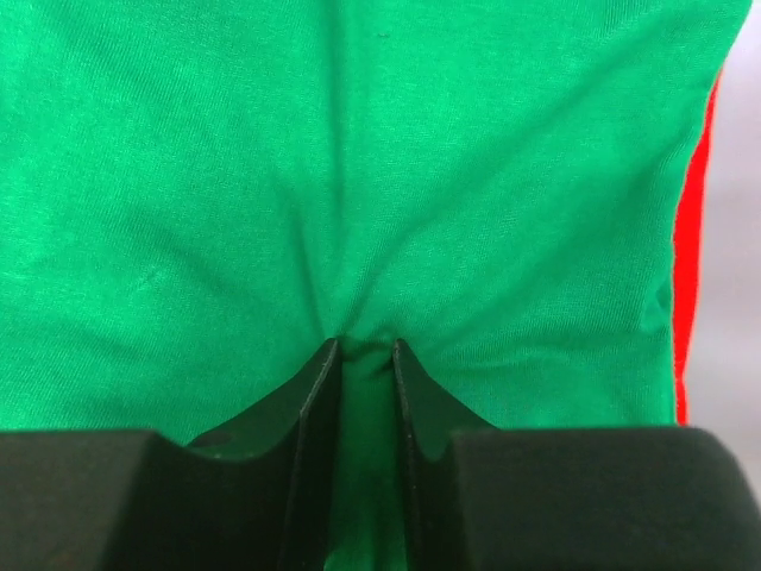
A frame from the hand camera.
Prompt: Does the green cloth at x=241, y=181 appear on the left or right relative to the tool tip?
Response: left

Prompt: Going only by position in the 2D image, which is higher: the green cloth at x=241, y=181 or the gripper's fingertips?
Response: the green cloth at x=241, y=181

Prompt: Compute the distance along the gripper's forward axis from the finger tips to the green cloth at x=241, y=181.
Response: approximately 2.6 cm

